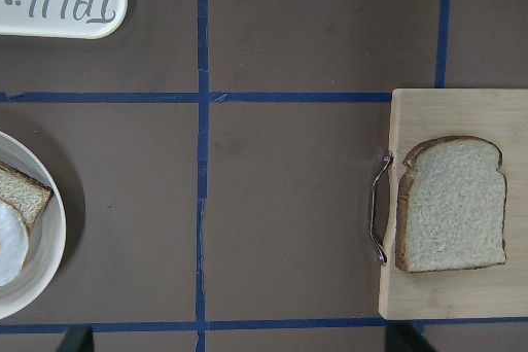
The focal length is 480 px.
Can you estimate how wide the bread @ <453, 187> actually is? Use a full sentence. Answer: The true width of the bread @ <453, 187> is 10.6 centimetres.
